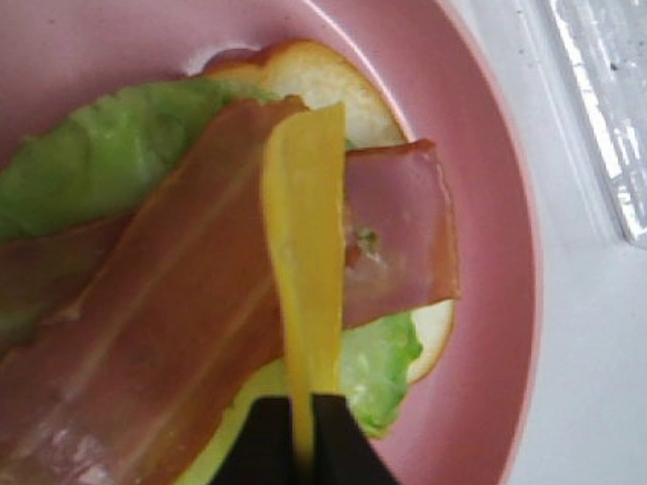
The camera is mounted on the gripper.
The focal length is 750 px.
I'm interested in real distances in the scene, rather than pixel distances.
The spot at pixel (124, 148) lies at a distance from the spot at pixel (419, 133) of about 0.091 m.
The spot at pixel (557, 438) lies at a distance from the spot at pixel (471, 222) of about 0.105 m.
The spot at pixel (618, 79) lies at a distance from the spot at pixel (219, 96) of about 0.171 m.
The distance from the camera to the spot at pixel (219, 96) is 0.162 m.
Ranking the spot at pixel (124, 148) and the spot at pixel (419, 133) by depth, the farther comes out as the spot at pixel (419, 133).
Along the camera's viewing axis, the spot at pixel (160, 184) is 0.151 m out.
